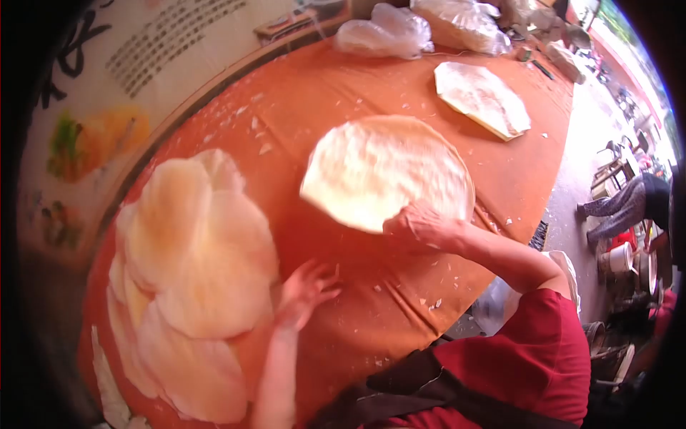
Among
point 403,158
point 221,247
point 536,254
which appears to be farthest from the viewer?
point 403,158

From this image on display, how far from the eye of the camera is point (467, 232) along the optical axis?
10.41 inches

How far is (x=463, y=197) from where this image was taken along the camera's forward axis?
451 millimetres

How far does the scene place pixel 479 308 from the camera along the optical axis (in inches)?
32.05

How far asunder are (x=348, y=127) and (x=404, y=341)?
1.624 feet

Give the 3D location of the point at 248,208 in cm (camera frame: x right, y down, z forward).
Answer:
(-23.3, -1.4, 46.1)

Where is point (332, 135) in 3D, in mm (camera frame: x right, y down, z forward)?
(-45, -186, 489)

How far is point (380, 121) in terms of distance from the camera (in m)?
0.501

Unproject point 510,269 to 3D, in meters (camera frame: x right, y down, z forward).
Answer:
(0.220, 0.075, 0.239)

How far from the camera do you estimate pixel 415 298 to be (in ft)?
1.323

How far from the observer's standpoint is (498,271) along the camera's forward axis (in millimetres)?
250

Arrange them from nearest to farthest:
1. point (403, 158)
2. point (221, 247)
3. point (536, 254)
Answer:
point (536, 254)
point (221, 247)
point (403, 158)

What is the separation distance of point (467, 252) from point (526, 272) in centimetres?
10.1

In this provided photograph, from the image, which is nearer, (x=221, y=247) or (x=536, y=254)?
(x=536, y=254)

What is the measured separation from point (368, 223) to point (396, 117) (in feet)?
0.960

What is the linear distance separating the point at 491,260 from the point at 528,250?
0.068 m

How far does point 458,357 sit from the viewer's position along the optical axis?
0.756ft

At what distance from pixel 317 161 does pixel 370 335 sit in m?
0.373

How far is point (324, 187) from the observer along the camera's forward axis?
16.69 inches

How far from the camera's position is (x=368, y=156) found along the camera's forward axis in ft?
1.581

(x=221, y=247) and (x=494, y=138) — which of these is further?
(x=494, y=138)

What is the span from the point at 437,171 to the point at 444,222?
0.234 m
